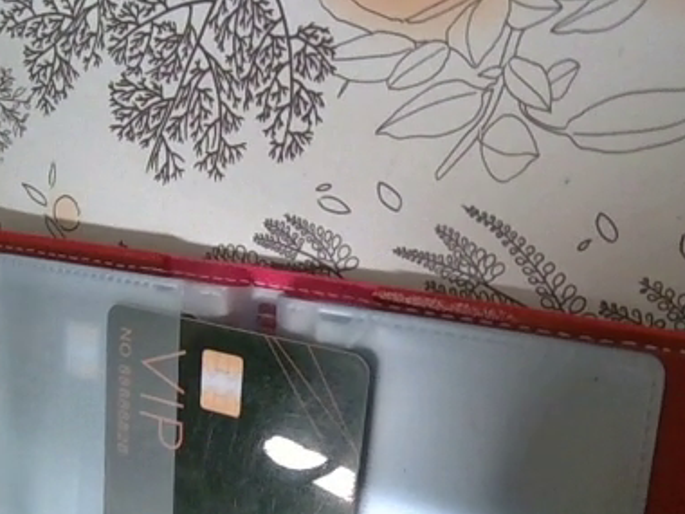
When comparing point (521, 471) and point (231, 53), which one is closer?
point (521, 471)

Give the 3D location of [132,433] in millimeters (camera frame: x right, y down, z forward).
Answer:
(-42, 36, 140)

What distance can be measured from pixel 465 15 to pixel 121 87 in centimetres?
6.8

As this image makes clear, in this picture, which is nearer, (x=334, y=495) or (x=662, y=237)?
(x=662, y=237)

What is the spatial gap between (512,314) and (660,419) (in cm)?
2.6

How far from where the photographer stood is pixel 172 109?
5.32 inches

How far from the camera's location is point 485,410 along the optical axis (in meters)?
0.109

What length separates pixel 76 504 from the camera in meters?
0.149

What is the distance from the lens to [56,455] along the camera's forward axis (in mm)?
151

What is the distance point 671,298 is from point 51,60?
0.125 metres

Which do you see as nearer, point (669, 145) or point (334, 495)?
point (669, 145)

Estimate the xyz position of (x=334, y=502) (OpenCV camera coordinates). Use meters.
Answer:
(-0.001, 0.043, 0.121)

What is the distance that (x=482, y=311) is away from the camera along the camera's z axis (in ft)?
0.362

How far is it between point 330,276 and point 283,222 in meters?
0.013

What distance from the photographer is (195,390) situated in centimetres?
13.3

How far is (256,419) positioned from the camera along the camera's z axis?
12.7 cm

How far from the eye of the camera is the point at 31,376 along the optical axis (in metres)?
0.152

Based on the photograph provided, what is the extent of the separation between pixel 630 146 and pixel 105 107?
9.7cm

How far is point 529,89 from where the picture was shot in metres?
0.107

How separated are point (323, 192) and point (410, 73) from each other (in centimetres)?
2.4

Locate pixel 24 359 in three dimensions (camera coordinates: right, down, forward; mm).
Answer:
(-69, 22, 153)
